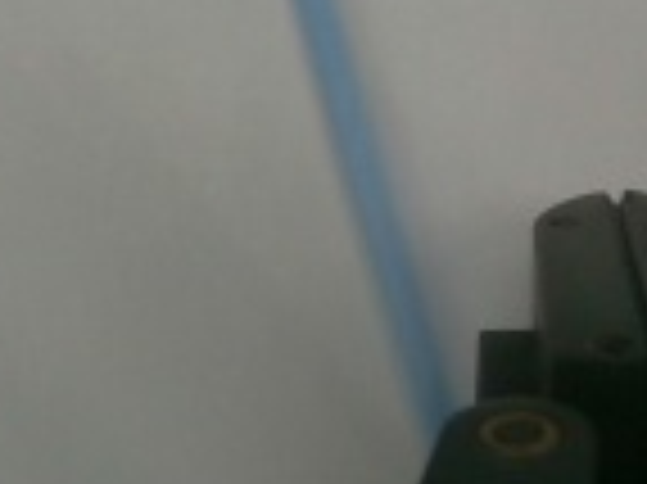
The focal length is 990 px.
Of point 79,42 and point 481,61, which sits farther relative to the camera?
point 79,42

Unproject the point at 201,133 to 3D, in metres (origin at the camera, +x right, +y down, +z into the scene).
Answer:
(-0.016, -0.015, 0.140)

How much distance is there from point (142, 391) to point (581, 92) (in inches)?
2.74

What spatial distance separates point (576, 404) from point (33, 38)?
10.8cm

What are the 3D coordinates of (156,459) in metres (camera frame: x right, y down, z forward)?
(-0.021, 0.028, 0.135)

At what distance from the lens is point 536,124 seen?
0.12 m

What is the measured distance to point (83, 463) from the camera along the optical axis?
5.45 inches

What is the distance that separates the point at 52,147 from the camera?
0.484 ft

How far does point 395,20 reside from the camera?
5.26 inches

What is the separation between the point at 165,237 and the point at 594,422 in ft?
0.27

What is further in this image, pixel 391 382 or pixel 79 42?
pixel 79 42

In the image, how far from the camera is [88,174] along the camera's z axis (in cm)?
14.5

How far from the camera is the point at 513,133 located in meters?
0.13

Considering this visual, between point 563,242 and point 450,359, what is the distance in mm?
37

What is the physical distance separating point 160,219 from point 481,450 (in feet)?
0.27

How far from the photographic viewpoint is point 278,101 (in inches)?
5.40

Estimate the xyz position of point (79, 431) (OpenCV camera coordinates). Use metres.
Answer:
(-0.031, 0.025, 0.139)

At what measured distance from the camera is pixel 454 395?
0.402 ft

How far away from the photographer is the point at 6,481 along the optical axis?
14.2 cm
